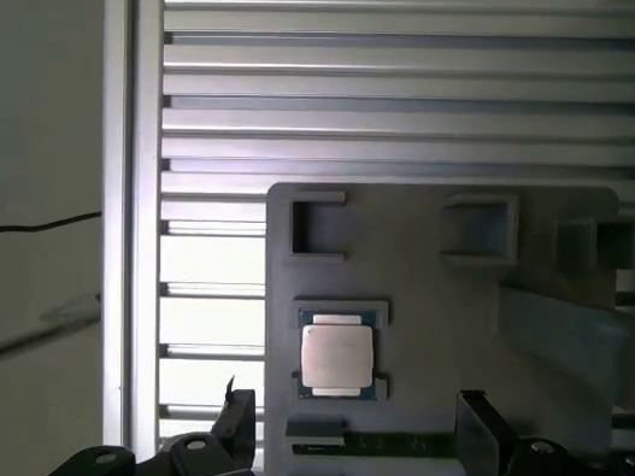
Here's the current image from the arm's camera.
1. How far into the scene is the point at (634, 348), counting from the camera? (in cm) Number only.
15.4
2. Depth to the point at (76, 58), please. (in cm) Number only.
116.3
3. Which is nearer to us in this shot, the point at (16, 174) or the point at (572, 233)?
point at (572, 233)
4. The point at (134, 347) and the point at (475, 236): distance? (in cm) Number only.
22.7
